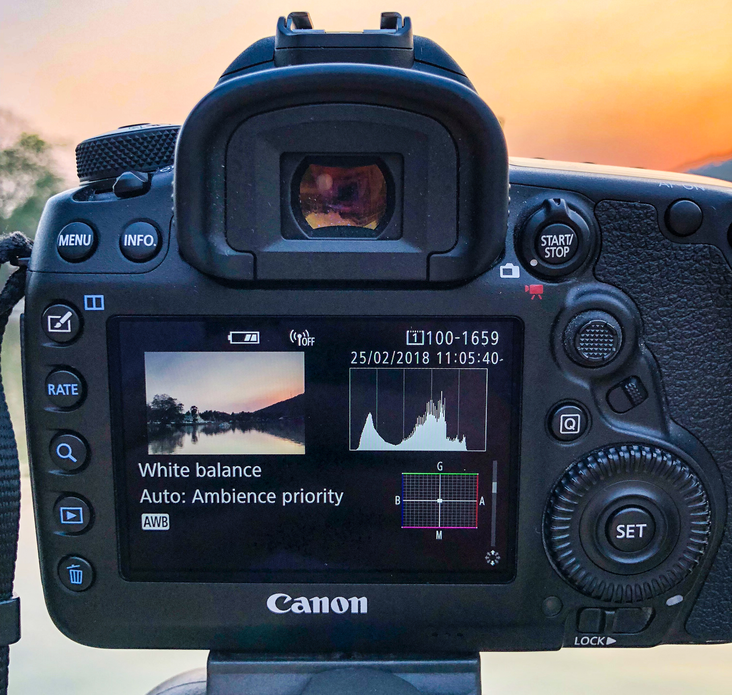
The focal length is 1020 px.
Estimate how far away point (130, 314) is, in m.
0.178
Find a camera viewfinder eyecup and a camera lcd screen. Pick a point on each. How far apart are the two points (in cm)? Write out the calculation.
Camera viewfinder eyecup: at (335, 128), depth ≈ 17.1 cm
Camera lcd screen: at (316, 449), depth ≈ 17.9 cm
Offset in the image plane ≈ 5.5 cm
Depth offset = 17.9 - 17.1 = 0.8 cm
Total distance = sqrt(offset in the image plane^2 + depth offset^2) = sqrt(5.5^2 + 0.8^2) = 5.6 cm
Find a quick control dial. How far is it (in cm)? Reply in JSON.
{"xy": [627, 524], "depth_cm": 17.9}
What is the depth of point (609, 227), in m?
0.179
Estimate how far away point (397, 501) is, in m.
0.180
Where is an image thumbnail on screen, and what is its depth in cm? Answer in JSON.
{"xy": [225, 402], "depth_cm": 17.8}
